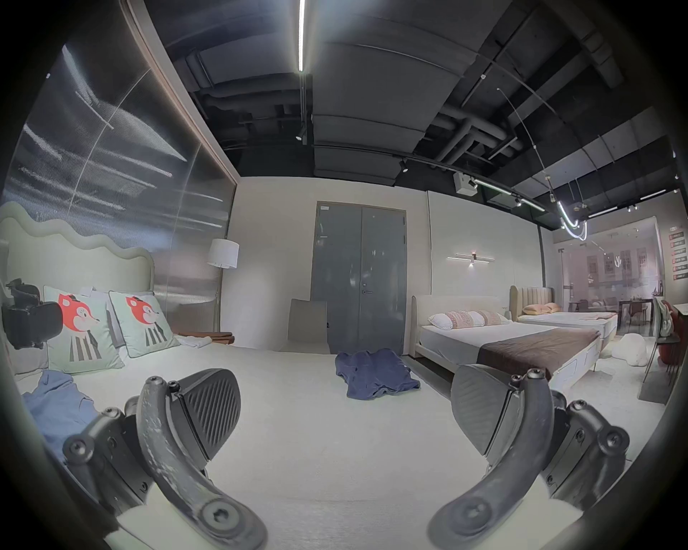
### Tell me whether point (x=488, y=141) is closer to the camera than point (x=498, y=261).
yes

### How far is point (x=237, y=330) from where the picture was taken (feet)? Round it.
9 ft

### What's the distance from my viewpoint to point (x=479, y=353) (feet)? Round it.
5 ft

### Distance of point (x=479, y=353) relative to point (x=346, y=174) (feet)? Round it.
10 ft

